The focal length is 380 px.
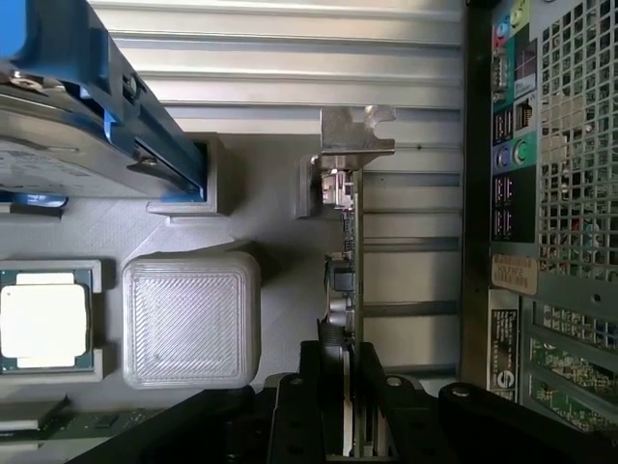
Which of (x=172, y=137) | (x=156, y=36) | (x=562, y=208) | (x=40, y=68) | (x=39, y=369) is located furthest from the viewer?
(x=156, y=36)

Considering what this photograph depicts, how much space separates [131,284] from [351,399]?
90 millimetres

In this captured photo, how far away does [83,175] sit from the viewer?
14.4 centimetres

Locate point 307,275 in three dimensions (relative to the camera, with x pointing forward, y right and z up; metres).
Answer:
(0.221, 0.000, -0.022)

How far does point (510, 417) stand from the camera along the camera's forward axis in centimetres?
8.9

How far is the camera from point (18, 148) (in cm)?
10.5

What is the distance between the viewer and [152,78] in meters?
0.22

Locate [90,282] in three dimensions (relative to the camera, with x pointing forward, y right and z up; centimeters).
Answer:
(20.0, -11.5, -2.4)

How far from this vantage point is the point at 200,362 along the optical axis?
0.08 metres

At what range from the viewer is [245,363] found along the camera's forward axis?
0.08 metres

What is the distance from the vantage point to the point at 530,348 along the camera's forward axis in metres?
0.21

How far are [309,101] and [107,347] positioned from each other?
0.18 meters

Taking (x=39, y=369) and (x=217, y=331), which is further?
(x=39, y=369)

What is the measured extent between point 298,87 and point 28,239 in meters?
0.17

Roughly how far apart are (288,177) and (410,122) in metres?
0.08

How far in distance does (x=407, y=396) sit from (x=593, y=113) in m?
0.13

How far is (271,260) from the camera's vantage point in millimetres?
219

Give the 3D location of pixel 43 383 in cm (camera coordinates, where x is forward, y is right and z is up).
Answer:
(19.7, -13.9, -7.7)

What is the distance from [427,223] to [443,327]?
64mm

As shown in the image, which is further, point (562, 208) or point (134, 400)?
point (134, 400)

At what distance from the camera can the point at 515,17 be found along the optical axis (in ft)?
0.64

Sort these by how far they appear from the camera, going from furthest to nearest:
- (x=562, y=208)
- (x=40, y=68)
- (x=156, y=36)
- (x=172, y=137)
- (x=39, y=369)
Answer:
(x=156, y=36) > (x=39, y=369) > (x=562, y=208) > (x=172, y=137) > (x=40, y=68)
